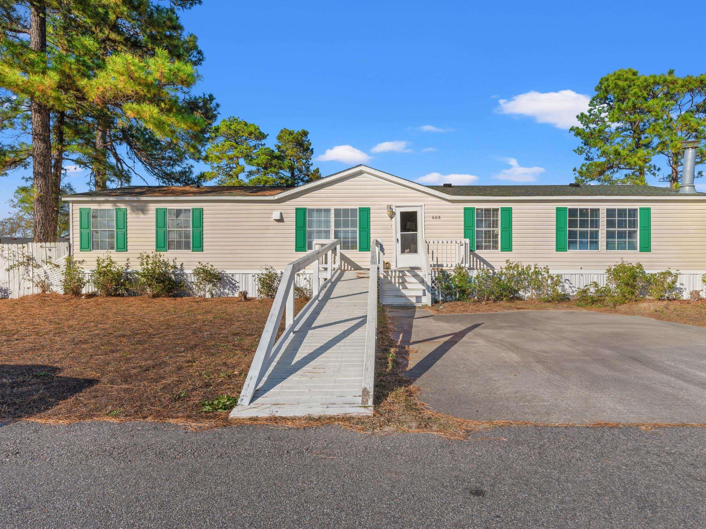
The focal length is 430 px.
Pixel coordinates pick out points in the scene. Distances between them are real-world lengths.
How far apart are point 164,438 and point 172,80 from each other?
11.9 meters

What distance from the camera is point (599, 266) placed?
12.8 metres

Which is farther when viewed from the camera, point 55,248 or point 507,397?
point 55,248

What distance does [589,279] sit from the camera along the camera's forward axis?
42.1 feet

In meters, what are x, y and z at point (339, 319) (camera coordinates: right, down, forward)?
(-0.22, 0.86, 6.83)

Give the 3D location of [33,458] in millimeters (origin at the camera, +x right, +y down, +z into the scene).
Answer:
(-2204, 1344, 3067)

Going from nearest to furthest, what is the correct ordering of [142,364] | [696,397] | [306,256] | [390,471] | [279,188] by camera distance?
[390,471], [696,397], [142,364], [306,256], [279,188]

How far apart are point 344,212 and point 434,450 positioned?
10.7m

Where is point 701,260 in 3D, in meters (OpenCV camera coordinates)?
(10.58, -0.12, 12.80)

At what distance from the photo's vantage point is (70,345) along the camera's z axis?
6432 millimetres

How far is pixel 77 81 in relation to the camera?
12.8 m

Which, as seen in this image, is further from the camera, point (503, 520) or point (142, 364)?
point (142, 364)

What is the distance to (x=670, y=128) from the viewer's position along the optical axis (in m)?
23.3

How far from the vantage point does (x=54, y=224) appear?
50.1ft

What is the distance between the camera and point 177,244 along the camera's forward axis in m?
13.5

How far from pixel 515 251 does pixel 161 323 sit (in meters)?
9.88

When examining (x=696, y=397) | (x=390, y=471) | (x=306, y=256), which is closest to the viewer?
(x=390, y=471)

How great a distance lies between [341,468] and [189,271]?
1167cm

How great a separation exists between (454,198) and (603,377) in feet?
28.5

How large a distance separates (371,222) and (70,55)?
416 inches

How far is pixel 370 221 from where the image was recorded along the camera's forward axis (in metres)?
13.2

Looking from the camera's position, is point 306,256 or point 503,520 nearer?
point 503,520

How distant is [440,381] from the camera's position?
482 cm
